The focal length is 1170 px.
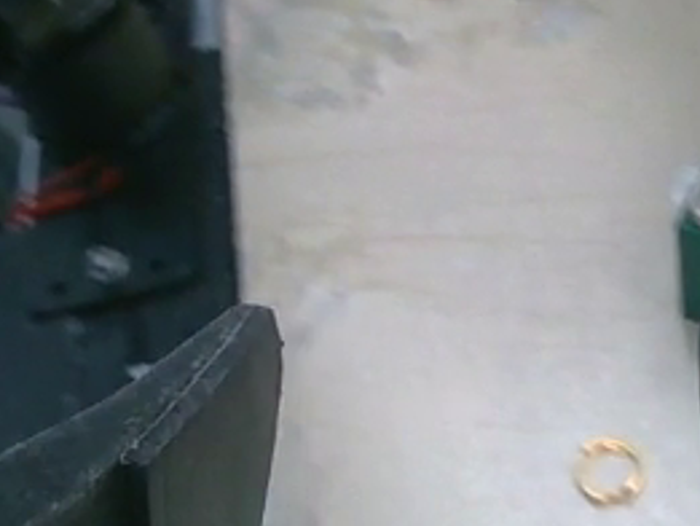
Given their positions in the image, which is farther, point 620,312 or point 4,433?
point 4,433

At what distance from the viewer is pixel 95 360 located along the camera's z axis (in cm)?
45.5

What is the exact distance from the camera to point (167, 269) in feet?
1.530

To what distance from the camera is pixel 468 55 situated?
0.502 m

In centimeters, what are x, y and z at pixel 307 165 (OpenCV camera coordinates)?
(-1.6, -4.1, 49.2)

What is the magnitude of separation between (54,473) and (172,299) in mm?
372

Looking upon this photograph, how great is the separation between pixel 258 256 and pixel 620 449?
16.6 cm

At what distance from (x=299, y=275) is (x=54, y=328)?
3.75 inches

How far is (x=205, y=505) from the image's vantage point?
113 millimetres

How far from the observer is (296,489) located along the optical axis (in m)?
0.411

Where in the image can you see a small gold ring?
[607, 470]

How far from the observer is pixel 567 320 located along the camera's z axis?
0.418m

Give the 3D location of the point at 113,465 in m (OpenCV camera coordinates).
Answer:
(-0.018, 0.016, 0.095)

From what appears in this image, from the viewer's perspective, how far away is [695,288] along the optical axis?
15.04 inches

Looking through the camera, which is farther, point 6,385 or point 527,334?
point 6,385

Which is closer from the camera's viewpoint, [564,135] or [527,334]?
[527,334]

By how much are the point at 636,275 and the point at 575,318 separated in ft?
0.093

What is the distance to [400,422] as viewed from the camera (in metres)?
0.414
